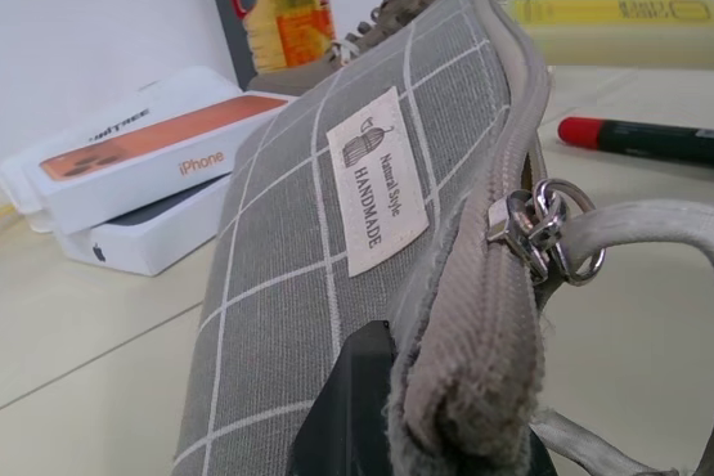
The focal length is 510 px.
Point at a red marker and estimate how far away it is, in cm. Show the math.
Location: (665, 138)
Edges: (658, 158), (663, 125)
Apparent span = sqrt((663 - 658)^2 + (158 - 125)^2) = 33 px
Actual span: about 1.9 cm
Depth = focal length * actual span / apparent span = 510 * 1.9 / 33 = 29.4 cm
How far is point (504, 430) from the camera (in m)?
0.055
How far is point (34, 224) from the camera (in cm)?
38.9
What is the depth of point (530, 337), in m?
0.059
